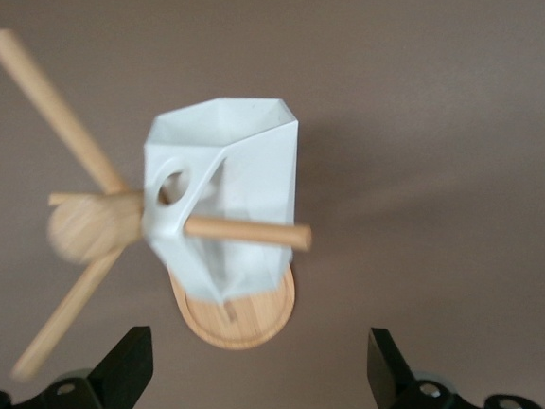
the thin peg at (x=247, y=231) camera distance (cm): 15.3
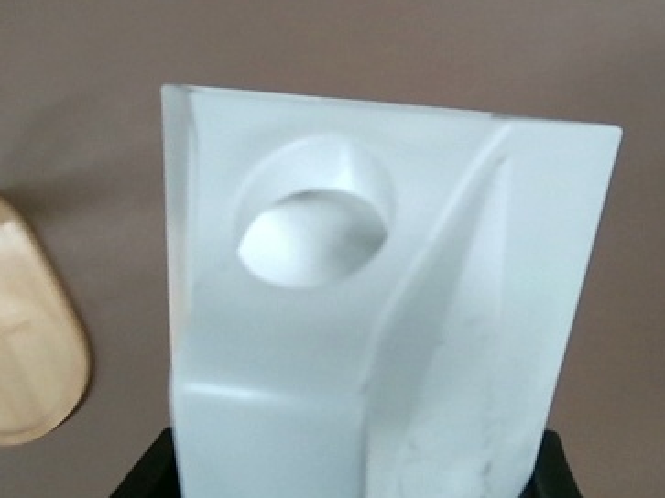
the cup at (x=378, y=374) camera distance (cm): 10.7
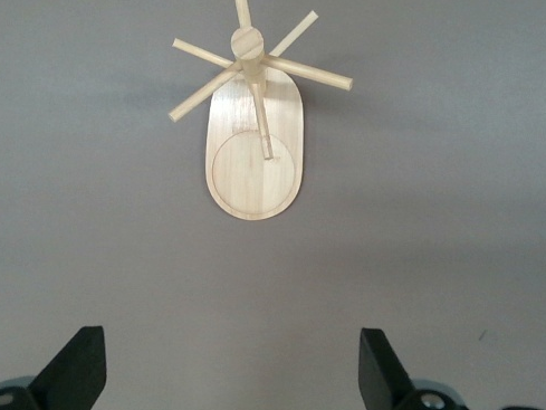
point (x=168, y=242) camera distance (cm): 63.8
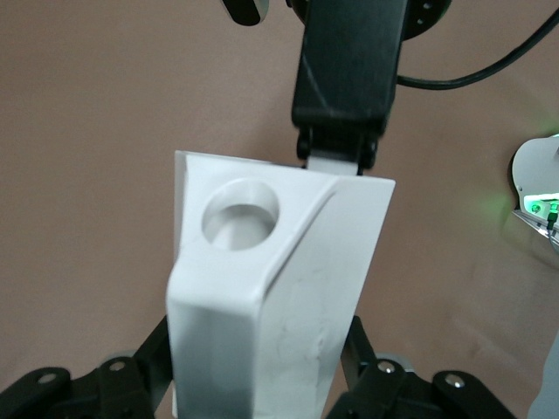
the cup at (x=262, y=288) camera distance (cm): 10.2
